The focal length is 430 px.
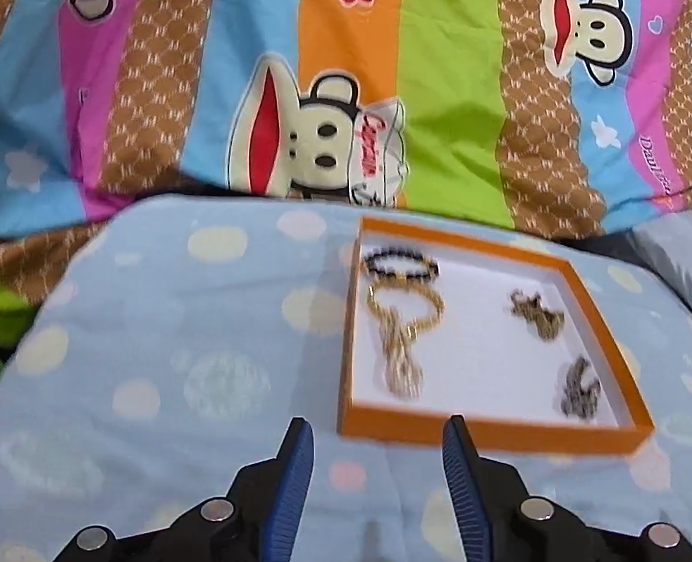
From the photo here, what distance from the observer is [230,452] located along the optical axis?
0.687ft

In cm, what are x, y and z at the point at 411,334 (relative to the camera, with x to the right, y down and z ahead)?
(4.6, 3.7, 30.2)

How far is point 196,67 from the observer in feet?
1.485

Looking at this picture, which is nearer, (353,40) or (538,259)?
(538,259)

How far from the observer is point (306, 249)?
1.210ft

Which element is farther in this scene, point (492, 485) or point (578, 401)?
point (578, 401)

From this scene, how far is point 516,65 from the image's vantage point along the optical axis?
523 mm

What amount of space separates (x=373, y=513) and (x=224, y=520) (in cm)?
14.6

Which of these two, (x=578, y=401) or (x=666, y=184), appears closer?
(x=578, y=401)

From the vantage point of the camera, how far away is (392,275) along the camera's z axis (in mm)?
337

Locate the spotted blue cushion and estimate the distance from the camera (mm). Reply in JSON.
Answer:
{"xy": [151, 365], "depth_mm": 245}

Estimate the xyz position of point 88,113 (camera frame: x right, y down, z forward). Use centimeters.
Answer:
(-32.0, -21.2, 44.0)

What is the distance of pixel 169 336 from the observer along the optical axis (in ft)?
0.877

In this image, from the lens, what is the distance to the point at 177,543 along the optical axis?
0.063 metres

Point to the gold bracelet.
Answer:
(402, 322)

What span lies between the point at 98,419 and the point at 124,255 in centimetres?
16.1

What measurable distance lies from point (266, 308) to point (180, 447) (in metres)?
0.122

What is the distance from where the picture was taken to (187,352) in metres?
0.258

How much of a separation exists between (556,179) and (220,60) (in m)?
0.444
